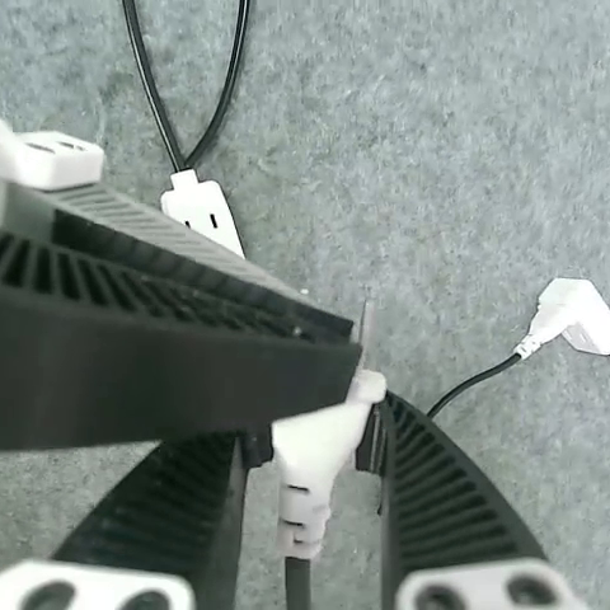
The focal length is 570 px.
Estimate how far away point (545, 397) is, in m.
0.371
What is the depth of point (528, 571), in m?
0.077
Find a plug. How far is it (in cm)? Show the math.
Pixel: (573, 310)
Endpoints: (565, 278), (568, 341)
Apparent span = √((568 − 565)² + (341 − 278)²) = 63 px
Actual span ≈ 4.0 cm
Depth = focal length × actual span ÷ apparent span = 570 × 4.0 ÷ 63 = 36.2 cm
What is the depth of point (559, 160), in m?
0.360
